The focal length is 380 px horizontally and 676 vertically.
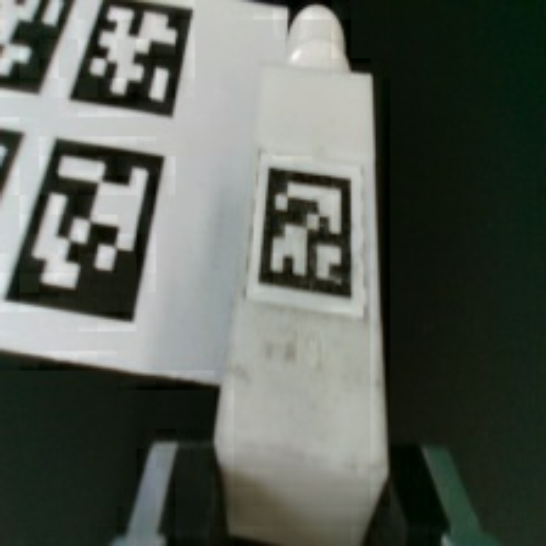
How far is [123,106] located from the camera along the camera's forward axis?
0.177 meters

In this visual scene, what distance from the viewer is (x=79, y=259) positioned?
0.482ft

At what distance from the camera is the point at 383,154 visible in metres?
0.175

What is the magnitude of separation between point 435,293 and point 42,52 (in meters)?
0.190

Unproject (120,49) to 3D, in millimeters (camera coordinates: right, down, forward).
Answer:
(-77, -61, 190)

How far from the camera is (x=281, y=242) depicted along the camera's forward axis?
0.295 ft

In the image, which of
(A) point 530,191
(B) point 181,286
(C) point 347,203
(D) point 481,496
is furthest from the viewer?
(A) point 530,191

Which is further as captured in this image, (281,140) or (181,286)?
(181,286)

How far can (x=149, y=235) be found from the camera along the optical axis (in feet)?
0.500

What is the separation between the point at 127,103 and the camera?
17.7cm

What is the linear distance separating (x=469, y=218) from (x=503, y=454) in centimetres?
5.9

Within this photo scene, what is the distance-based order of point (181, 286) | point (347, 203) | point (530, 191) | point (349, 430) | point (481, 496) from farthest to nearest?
point (530, 191)
point (181, 286)
point (481, 496)
point (347, 203)
point (349, 430)

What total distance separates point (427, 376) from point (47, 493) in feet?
0.415

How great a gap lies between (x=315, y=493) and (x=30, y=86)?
0.175 m

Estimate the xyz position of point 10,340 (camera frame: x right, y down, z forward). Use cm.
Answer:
(-9.3, 1.4, 13.4)

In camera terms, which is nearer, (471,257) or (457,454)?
(457,454)

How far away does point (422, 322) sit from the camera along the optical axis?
0.477 feet

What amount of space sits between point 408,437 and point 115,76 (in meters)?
0.156

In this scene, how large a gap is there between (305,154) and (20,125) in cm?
14.0

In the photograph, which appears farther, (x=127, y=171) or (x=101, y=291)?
(x=127, y=171)

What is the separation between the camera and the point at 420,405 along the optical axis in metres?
0.134

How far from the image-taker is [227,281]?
14.7 cm

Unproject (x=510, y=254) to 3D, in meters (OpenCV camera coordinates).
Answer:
(0.096, -0.003, 0.159)
